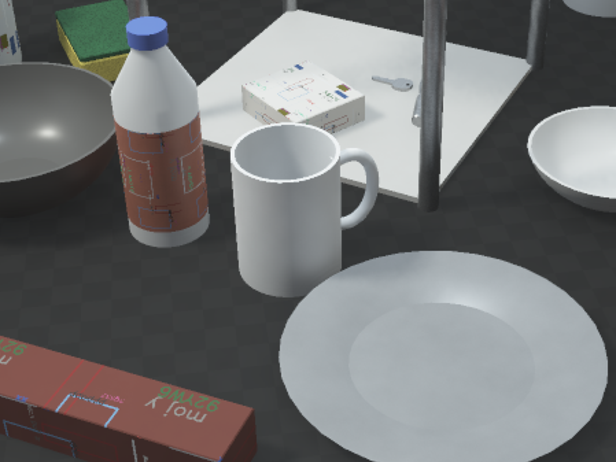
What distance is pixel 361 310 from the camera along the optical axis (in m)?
0.891

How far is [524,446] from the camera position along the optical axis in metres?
0.771

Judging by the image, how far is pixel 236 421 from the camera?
0.759 metres

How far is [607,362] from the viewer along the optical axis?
827 mm

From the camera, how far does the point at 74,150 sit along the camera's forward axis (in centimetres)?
107.4

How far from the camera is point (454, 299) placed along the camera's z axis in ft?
2.959

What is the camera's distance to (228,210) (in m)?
1.011

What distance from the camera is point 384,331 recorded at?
0.878 m

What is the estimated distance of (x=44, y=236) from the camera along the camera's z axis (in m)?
0.989
